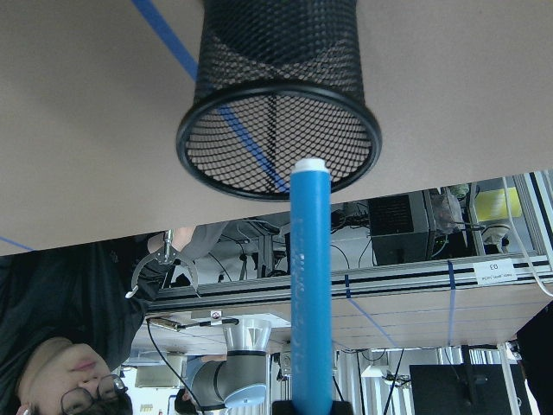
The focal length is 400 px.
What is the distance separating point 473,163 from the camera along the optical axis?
1.224 ft

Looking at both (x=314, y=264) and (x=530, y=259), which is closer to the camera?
(x=314, y=264)

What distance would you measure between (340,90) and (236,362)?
116.7cm

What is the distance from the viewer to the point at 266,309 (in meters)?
1.14

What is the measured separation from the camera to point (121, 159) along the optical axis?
1.195ft

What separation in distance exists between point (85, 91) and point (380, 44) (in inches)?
8.02

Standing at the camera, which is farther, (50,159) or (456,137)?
(50,159)

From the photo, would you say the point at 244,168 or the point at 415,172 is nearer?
the point at 244,168

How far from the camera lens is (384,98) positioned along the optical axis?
29.2cm

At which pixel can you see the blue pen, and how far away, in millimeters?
[311,294], 132 millimeters

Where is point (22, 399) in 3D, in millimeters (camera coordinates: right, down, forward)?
(-500, 382, 780)

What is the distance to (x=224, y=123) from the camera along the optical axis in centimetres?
21.6

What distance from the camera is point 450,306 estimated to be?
112.4 centimetres

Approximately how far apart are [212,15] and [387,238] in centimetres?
143.1

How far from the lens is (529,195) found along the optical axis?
0.99m

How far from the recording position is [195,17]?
22.7 cm

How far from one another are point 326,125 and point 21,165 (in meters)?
0.31

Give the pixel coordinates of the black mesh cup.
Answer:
[278,52]

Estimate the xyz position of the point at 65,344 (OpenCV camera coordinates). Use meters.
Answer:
(-0.447, 0.293, 0.842)
